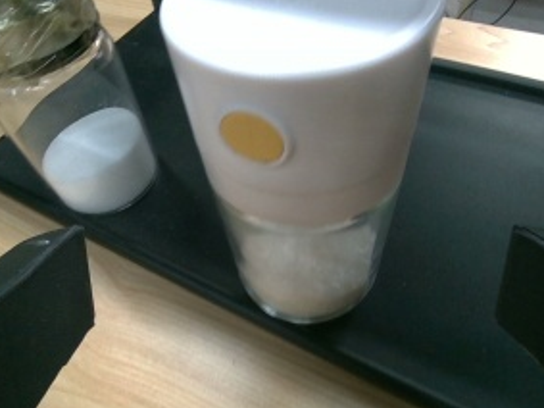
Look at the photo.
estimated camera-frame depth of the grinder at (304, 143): 84 millimeters
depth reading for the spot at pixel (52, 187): 206 millimeters
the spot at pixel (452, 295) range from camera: 180 millimeters
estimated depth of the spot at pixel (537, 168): 218 millimeters
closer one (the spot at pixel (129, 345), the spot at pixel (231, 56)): The spot at pixel (231, 56)
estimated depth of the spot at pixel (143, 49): 307 millimeters
